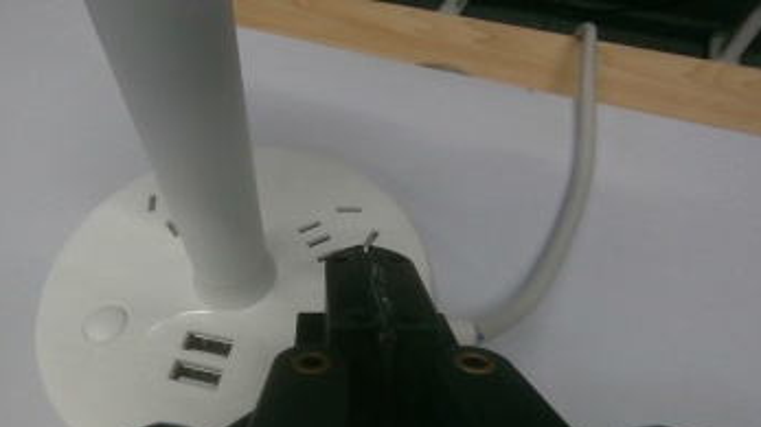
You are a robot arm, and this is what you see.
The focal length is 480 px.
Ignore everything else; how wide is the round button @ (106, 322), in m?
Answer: Approximately 0.012 m
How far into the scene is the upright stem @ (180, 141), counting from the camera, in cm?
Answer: Approximately 9.1 cm
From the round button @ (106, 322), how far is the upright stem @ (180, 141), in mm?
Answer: Approximately 67 mm
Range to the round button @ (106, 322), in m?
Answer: Approximately 0.134 m
